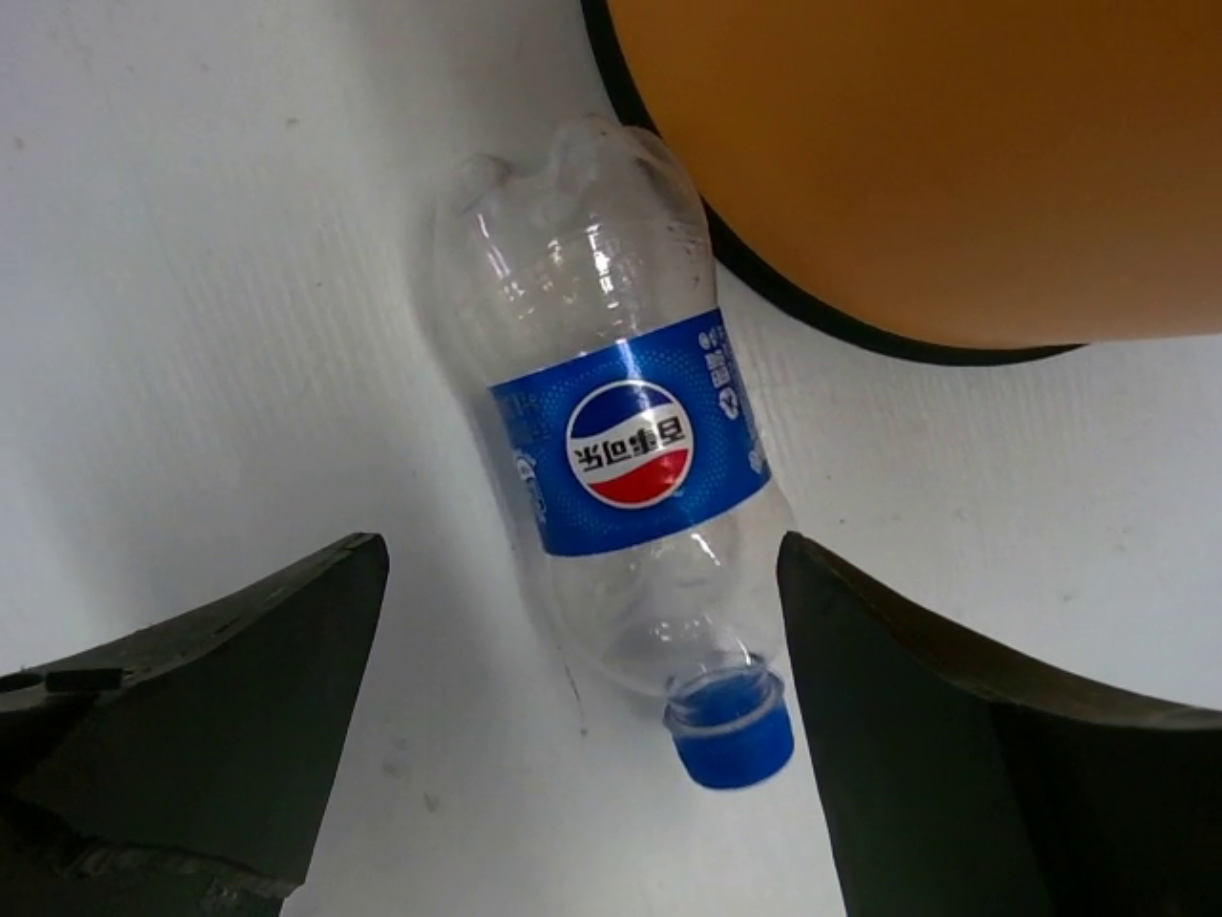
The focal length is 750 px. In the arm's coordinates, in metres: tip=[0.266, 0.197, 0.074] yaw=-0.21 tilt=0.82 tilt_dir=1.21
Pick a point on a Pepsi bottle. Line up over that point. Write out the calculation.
Pepsi bottle: pixel (621, 459)
Spot straight below the gripper: (569, 535)
Offset right in the picture ≈ 0.011 m
Offset up in the picture ≈ 0.018 m
Picture right, in the arm's axes = (cos(yaw), sin(yaw)) = (cos(-0.21), sin(-0.21)) = (0.978, -0.208)
Picture up, in the arm's axes = (-sin(yaw), cos(yaw)) = (0.208, 0.978)
Move = offset right · picture right + offset up · picture up = 0.011 · (0.978, -0.208) + 0.018 · (0.208, 0.978) = (0.015, 0.015) m
Goal = tip + move = (0.266, 0.197) + (0.015, 0.015) = (0.281, 0.212) m
Length of the move = √(0.015² + 0.015²) = 0.021 m
Lined up before the move (within 0.02 m)? 0.021 ≥ 0.02, so no
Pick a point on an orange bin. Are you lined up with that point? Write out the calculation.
Orange bin: pixel (919, 172)
Spot straight below the gripper: (569, 535)
Offset right in the picture ≈ 0.053 m
Offset up in the picture ≈ 0.068 m
Picture right, in the arm's axes = (cos(yaw), sin(yaw)) = (cos(-0.21), sin(-0.21)) = (0.978, -0.208)
Picture up, in the arm's axes = (-sin(yaw), cos(yaw)) = (0.208, 0.978)
Move = offset right · picture right + offset up · picture up = 0.053 · (0.978, -0.208) + 0.068 · (0.208, 0.978) = (0.066, 0.055) m
Goal = tip + move = (0.266, 0.197) + (0.066, 0.055) = (0.332, 0.252) m
Length of the move = √(0.066² + 0.055²) = 0.086 m
Lined up (within 0.02 m)? 0.086 ≥ 0.02, so no
